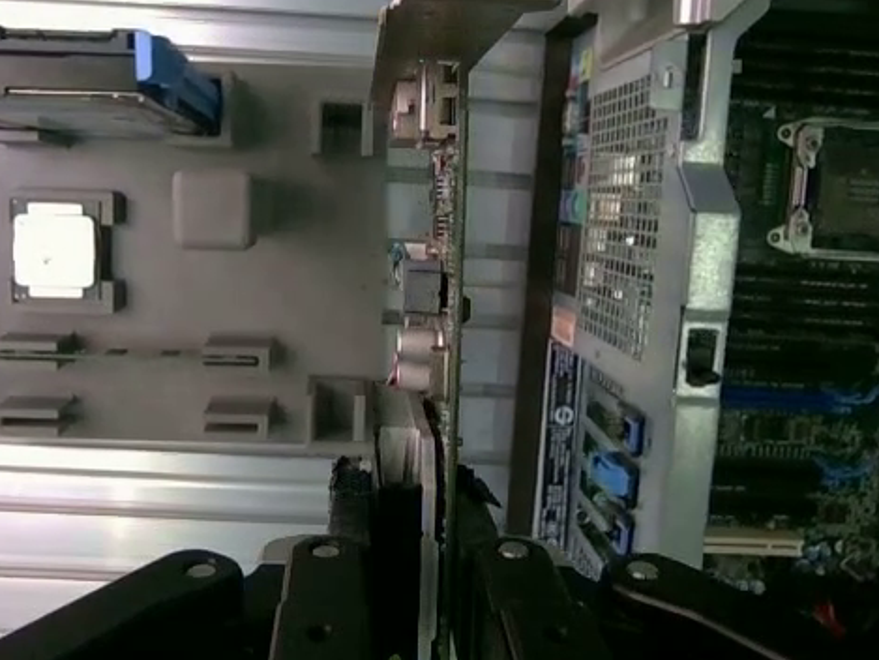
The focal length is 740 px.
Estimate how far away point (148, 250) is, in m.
0.40
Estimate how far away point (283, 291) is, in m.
0.41
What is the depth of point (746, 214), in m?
0.40
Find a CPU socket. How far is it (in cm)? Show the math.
Location: (870, 184)
Edge pixels: (866, 261), (871, 122)
Span in the image = sqrt((871 - 866)^2 + (261 - 122)^2) = 139 px
Real span ≈ 7.5 cm
Distance from the camera = focal length * real span / span in the image = 740 * 7.5 / 139 = 39.9 cm
